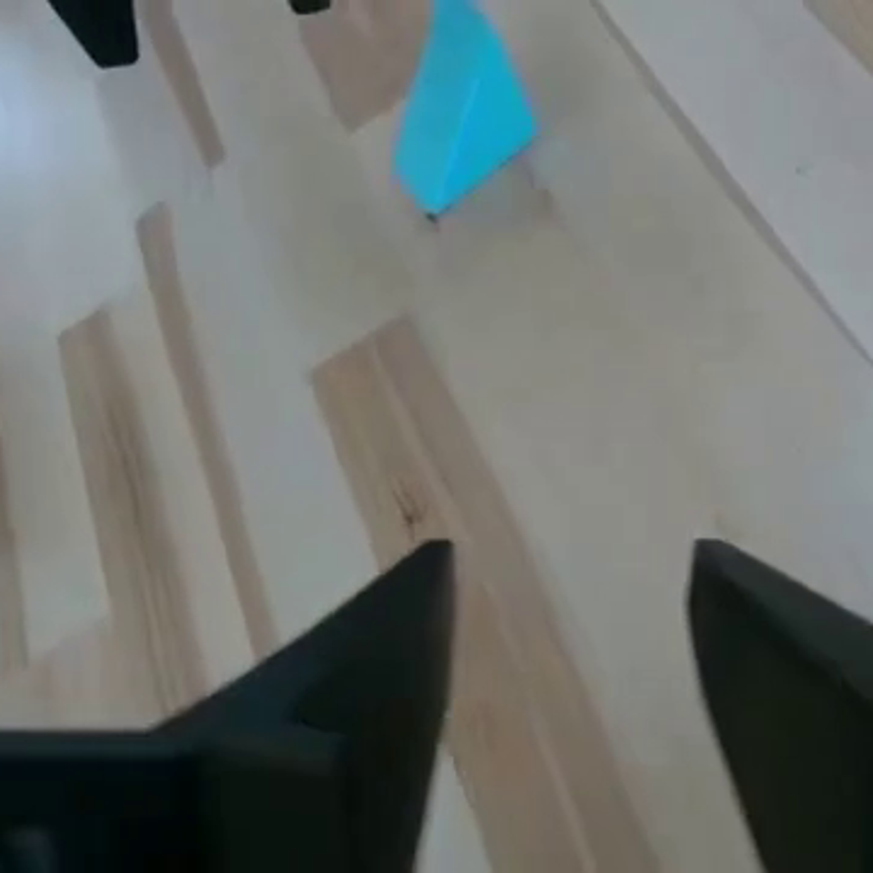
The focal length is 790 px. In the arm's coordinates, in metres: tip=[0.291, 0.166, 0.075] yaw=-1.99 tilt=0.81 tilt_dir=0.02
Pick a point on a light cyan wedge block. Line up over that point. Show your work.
Light cyan wedge block: pixel (469, 120)
Going straight down, the gripper lands at: (695, 640)
Gap right in the image ≈ -0.045 m
Gap up in the image ≈ 0.140 m
Image right, in the arm's axes = (cos(yaw), sin(yaw)) = (cos(-1.99), sin(-1.99)) = (-0.407, -0.913)
Image up, in the arm's axes = (-sin(yaw), cos(yaw)) = (0.913, -0.407)
Move = gap right · image right + gap up · image up = -0.045 · (-0.407, -0.913) + 0.140 · (0.913, -0.407) = (0.146, -0.016) m
Goal = tip + move = (0.291, 0.166) + (0.146, -0.016) = (0.437, 0.150) m
Distance to move = √(0.146² + (-0.016)²) = 0.147 m
Already lined up (within 0.02 m)? 0.147 ≥ 0.02, so no
